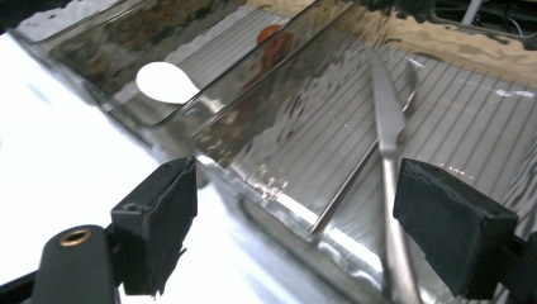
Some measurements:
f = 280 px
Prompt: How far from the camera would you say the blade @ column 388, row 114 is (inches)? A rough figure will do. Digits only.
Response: 9

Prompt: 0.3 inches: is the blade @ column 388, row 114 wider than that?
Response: Yes.

